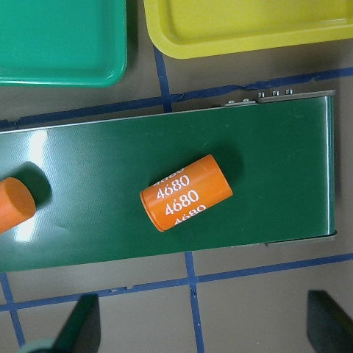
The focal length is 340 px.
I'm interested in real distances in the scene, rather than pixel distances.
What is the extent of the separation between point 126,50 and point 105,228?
0.635ft

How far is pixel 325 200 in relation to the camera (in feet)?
1.19

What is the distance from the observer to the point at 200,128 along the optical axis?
0.34 metres

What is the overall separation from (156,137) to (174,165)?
1.35 inches

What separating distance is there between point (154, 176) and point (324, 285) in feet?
0.96

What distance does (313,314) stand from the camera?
0.14 m

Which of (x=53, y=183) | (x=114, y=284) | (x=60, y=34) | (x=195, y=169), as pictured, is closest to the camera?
(x=195, y=169)

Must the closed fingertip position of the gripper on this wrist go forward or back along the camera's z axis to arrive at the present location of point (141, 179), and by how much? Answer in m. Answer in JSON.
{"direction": "forward", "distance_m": 0.195}

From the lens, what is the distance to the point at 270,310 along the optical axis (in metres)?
0.47

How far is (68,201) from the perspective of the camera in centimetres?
35.8

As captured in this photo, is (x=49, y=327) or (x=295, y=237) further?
(x=49, y=327)

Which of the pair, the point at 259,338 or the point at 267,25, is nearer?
the point at 267,25

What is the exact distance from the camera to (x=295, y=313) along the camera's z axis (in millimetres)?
476

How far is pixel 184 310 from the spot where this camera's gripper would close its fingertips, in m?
0.33

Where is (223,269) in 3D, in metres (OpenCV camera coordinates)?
(0.062, 0.124, 0.457)

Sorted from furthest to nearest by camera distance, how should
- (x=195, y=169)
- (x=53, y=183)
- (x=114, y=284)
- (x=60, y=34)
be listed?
(x=114, y=284) → (x=60, y=34) → (x=53, y=183) → (x=195, y=169)

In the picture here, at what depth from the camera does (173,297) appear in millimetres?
464

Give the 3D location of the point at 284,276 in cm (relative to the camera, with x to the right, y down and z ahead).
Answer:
(14.6, 13.5, 46.2)

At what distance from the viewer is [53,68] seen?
39.1 centimetres

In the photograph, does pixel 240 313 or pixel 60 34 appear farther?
pixel 240 313

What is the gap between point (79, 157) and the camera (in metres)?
0.35

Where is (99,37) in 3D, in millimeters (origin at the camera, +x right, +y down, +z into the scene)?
(-87, -156, 385)

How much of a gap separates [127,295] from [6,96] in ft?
0.96

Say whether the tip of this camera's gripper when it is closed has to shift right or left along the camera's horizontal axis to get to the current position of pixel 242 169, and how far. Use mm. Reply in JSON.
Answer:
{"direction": "right", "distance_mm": 57}

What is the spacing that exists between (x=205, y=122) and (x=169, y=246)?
0.14m

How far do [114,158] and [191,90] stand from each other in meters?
0.13

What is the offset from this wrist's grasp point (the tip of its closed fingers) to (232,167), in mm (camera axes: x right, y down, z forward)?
(47, -67, 194)
